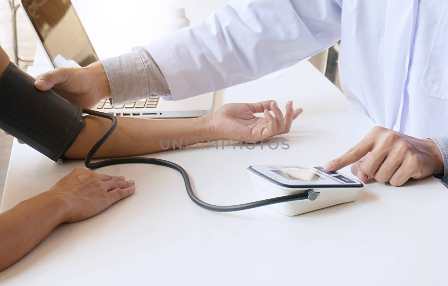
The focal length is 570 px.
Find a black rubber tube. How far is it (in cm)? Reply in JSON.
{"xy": [175, 167], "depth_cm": 89.3}
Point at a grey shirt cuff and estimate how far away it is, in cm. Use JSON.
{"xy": [135, 77], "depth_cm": 100.3}
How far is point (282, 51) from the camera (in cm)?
109.7
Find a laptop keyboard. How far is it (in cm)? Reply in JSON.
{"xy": [128, 105], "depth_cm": 111.3}
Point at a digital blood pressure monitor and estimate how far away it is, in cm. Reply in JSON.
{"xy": [302, 184], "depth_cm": 76.2}
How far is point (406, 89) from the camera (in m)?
1.019
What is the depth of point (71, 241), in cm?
75.6
